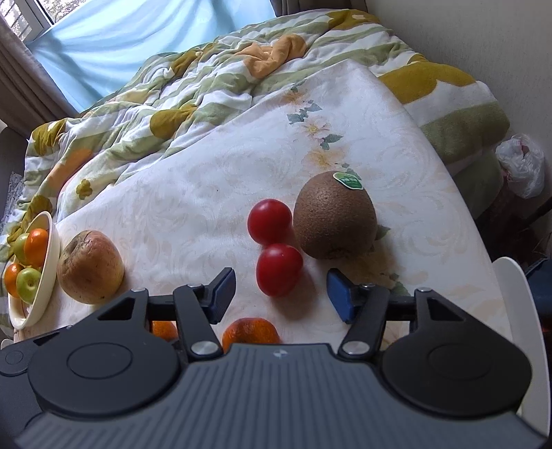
A string stretched from the point at column 149, row 210 to the point at column 89, row 184 would measure 0.565m.
The camera's distance to the point at column 89, row 184 comes out to 0.604m.
The range from the camera to the point at column 149, row 210 is 0.239m.
The point at column 412, row 32 lies at a distance from the point at column 105, row 189 of about 1.123m.
Relative to the camera, the point at column 262, row 7 sits at a depth of 1.018m.
